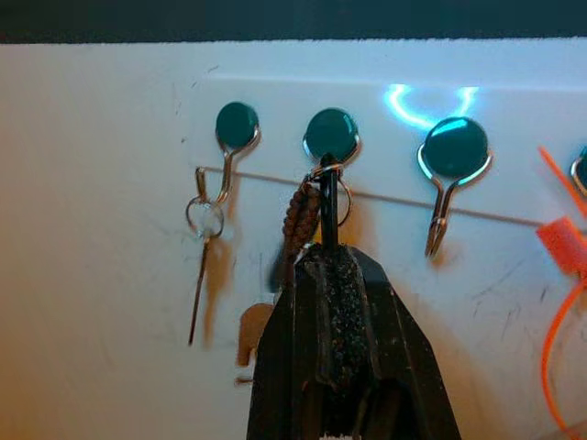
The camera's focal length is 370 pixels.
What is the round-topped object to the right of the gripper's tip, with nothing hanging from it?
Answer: It is a green hook, probably a magnetic one.
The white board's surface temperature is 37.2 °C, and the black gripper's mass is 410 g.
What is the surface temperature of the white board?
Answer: 37.2 °C
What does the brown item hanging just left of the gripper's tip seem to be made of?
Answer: Braided cord
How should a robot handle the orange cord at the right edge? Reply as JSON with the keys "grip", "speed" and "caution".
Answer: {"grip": "pinch it gently but firmly", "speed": "slow", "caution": "avoid snagging or tangling it on nearby items"}
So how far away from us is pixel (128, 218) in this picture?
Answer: ~6.9 in
